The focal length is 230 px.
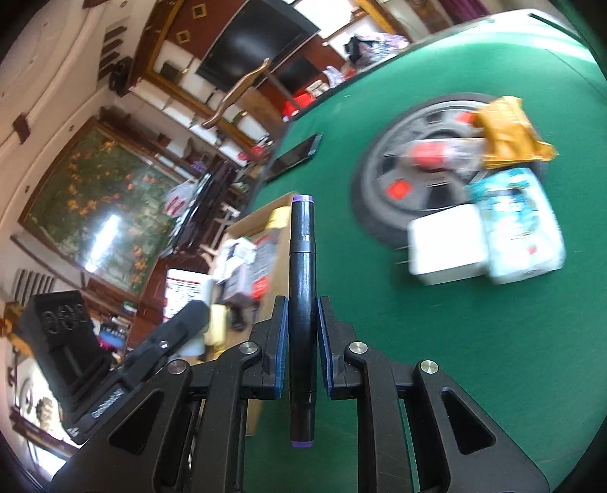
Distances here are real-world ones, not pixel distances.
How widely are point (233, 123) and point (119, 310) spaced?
8.670 ft

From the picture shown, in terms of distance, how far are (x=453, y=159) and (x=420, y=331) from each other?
14.5 cm

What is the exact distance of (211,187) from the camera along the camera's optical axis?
165.5 centimetres

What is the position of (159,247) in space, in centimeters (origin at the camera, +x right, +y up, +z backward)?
(-180.2, 0.7, -261.7)

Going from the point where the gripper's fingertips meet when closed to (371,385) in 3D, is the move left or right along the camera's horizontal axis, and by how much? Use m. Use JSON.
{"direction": "right", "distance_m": 0.021}

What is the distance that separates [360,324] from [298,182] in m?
0.283

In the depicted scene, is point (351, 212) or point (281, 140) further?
point (281, 140)

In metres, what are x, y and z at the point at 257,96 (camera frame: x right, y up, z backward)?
(-0.179, 0.635, -0.824)

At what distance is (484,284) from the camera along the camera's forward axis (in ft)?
0.377

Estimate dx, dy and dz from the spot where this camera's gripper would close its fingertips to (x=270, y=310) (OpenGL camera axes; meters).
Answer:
(-0.030, -0.025, -0.093)

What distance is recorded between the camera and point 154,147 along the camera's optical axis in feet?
8.877

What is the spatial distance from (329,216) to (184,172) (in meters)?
3.405

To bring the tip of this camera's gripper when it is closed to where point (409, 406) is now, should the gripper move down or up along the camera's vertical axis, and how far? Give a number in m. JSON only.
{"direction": "down", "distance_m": 0.020}

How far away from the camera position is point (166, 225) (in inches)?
107.22

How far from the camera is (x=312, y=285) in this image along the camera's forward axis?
0.387 feet

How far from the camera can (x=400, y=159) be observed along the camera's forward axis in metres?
0.227

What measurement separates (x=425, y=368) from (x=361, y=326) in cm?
11.0

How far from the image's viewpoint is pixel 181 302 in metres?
0.150

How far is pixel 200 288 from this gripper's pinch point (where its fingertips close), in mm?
80

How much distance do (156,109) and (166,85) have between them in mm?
392

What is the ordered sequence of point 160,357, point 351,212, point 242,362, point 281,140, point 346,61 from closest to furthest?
1. point 242,362
2. point 160,357
3. point 351,212
4. point 281,140
5. point 346,61

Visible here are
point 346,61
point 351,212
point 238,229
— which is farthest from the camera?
point 346,61

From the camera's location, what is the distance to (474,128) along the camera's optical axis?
0.518ft

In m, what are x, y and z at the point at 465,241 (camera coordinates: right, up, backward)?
(0.102, 0.004, -0.118)

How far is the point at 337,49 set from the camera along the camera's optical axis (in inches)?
58.43

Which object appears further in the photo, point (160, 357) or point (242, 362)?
point (160, 357)

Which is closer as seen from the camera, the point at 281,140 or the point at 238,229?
the point at 238,229
